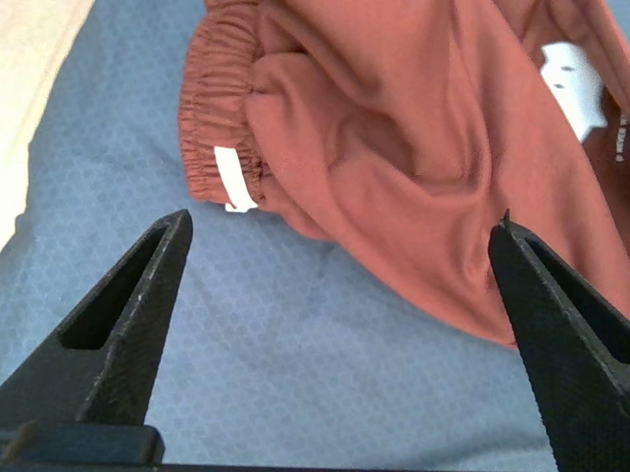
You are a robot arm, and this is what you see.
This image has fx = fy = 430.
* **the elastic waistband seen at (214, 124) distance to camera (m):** 0.207
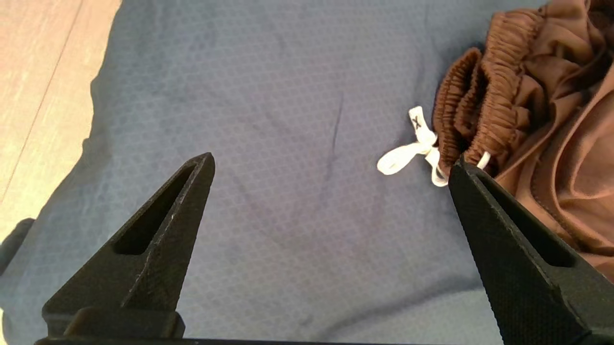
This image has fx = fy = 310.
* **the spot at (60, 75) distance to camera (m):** 0.720
